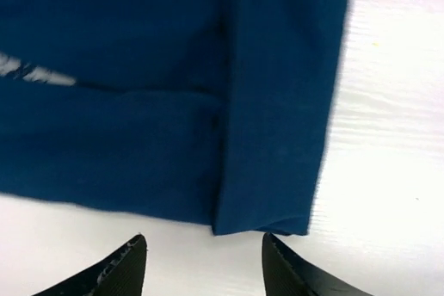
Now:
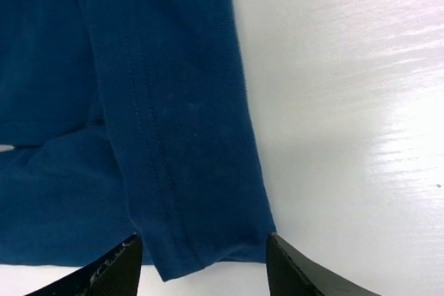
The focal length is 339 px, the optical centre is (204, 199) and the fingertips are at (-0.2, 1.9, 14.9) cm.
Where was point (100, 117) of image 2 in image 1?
[203, 86]
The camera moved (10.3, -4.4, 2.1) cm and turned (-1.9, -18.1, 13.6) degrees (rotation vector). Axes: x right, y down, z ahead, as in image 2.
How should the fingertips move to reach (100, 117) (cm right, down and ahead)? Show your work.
In image 1: (203, 86)
Lens distortion: small
Without the rotation = (203, 86) rotated by (1.9, 18.1, -13.6) degrees = (283, 59)
Shift in x = 283 − 100 = 183 px
Pixels from centre = 283 − 204 = 79 px
Depth = (focal length × move right − pixels from centre × move ahead) / shift = (339 × 10.3 − 79 × 2.1) / 183 = (3491.7 − 165.9) / 183 = 3325.8 / 183 = 18.2 cm
Right of the camera = (x − centre x) × depth / focal length = (100 − 204) × 18.2 / 339 = -5.6 cm
Down from the camera = (y − centre y) × depth / focal length = (117 − 199) × 18.2 / 339 = -4.4 cm
From the fingertips = (right, down, depth) − fingertips = (-5.6, -4.4, 18.2) − (-0.2, 1.9, 14.9) = (-5.4, -6.3, 3.3) cm
Between the fingers? no
